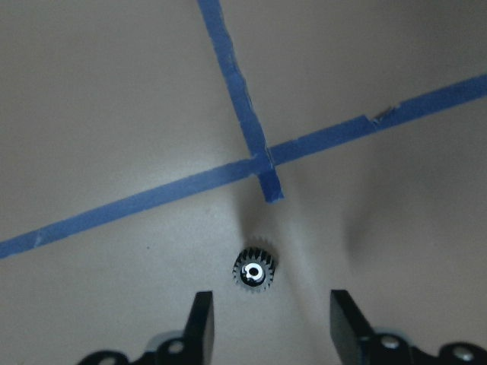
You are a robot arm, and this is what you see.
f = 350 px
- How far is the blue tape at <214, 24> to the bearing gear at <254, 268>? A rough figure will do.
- About 13 centimeters
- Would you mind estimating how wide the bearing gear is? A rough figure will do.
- About 2 centimeters
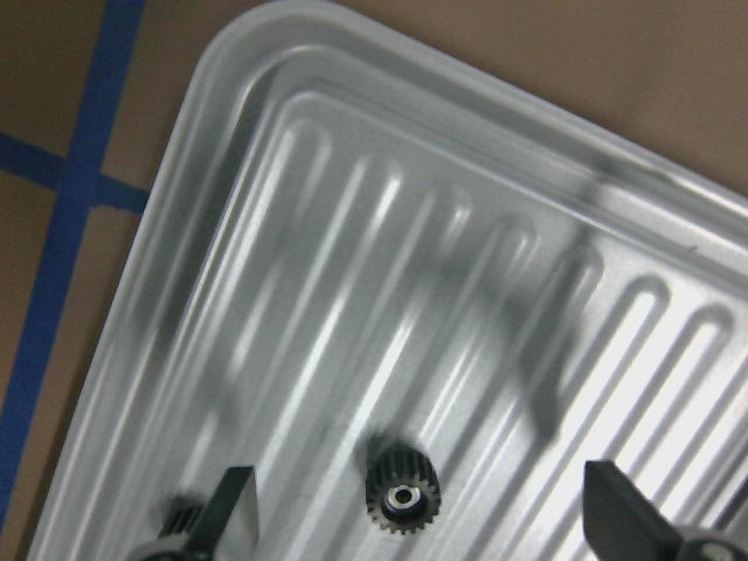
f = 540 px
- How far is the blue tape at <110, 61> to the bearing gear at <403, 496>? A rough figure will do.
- About 15 centimeters
